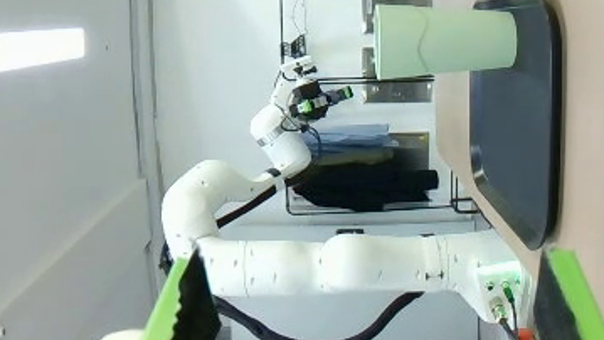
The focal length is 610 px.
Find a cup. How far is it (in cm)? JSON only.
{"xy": [419, 41], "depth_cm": 65.9}
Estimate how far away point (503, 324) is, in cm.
106.3
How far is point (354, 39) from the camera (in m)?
4.351
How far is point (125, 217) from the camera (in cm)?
395.1
